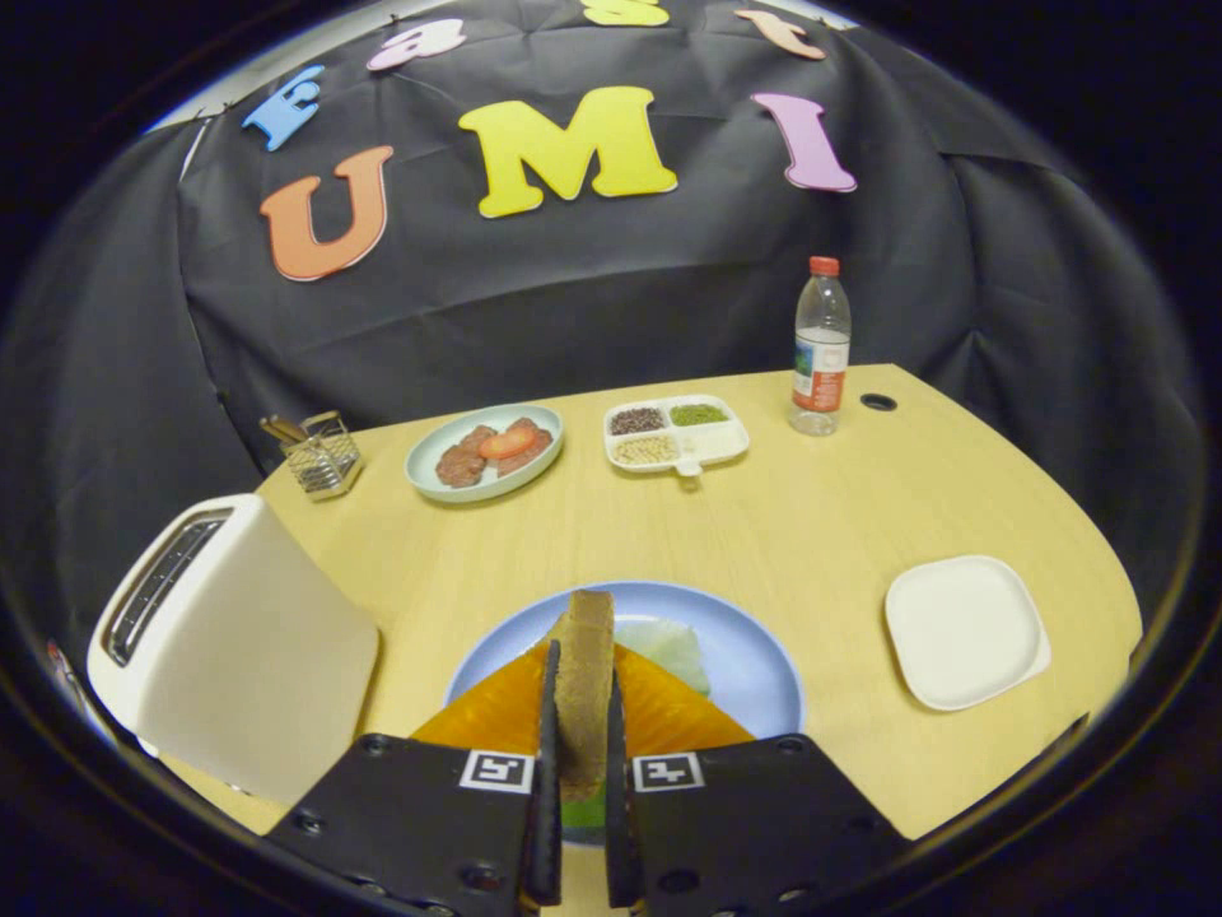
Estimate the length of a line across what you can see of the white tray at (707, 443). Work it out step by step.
Physical size ≈ 16.7 cm
Edge pixels: (603, 435), (747, 435)
Size in the image = 747 − 603 = 144 px
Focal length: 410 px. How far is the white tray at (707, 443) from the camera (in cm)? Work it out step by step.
Distance from the camera = focal length × physical size ÷ size in the image = 410 × 16.7 ÷ 144 = 47.5 cm
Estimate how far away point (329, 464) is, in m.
0.455
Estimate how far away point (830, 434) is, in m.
0.437
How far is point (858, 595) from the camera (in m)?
0.240
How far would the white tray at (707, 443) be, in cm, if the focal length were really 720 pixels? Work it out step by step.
Distance from the camera = focal length × physical size ÷ size in the image = 720 × 16.7 ÷ 144 = 83.5 cm
